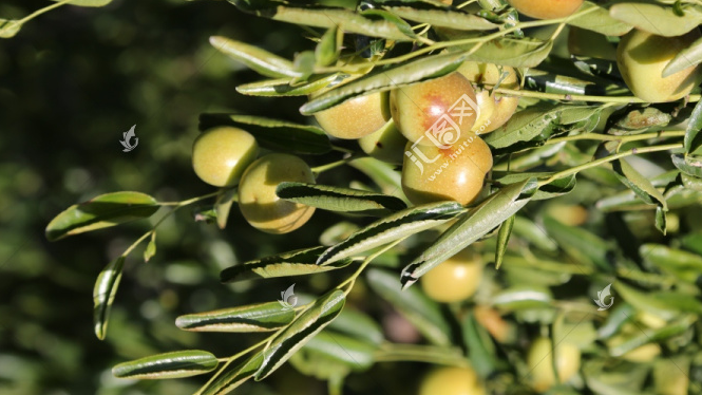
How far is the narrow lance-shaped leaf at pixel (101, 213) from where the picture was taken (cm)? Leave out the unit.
27.5
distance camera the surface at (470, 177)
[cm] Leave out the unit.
24.3
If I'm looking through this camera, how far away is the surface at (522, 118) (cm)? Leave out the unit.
25.2
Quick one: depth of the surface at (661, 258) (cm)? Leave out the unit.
34.1
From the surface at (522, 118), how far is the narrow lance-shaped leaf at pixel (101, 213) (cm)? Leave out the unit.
13.9
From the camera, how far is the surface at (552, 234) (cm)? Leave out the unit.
35.5
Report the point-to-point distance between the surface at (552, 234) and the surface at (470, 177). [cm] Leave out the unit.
12.2
